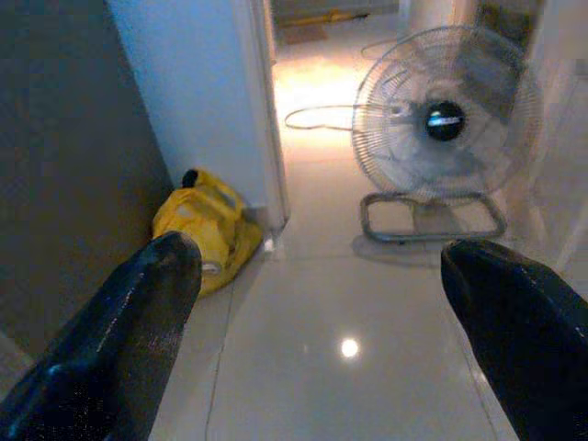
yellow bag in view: True.
